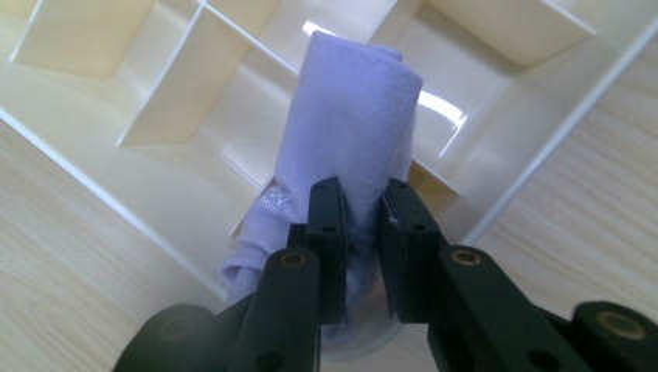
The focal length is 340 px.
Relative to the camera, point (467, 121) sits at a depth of 0.156 m.
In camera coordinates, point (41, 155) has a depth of 0.194 m.
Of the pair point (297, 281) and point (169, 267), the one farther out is point (169, 267).
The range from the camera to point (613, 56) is 0.082 m.
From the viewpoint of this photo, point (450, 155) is 0.159 m away.
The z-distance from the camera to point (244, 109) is 0.172 m.
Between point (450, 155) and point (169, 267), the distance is 0.161 m.
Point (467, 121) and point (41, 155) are 0.235 m apart.
